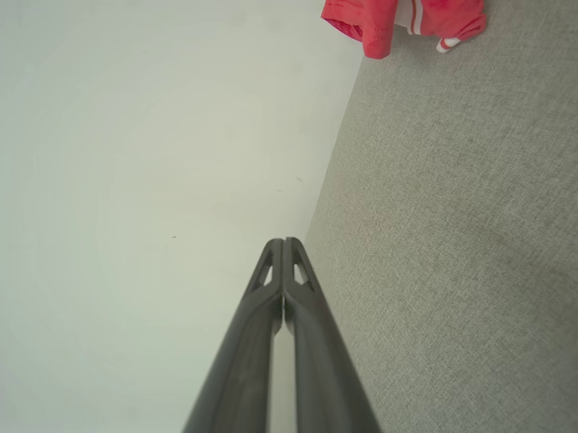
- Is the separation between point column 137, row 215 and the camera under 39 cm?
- no
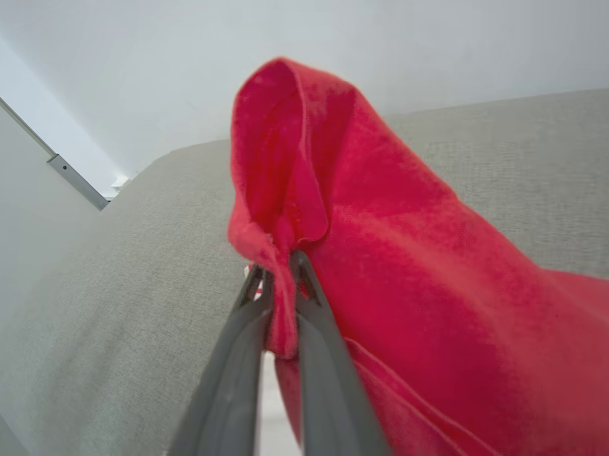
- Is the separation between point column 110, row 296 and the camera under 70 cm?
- yes
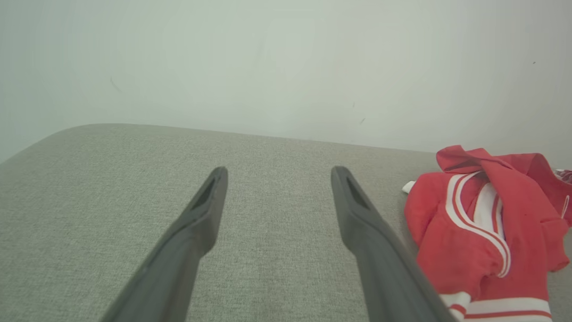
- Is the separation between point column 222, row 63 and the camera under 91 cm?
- yes
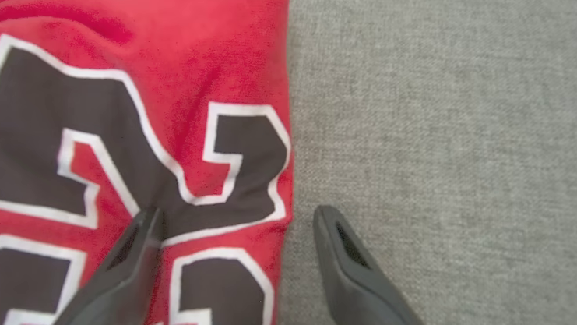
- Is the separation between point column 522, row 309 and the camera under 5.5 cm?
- no
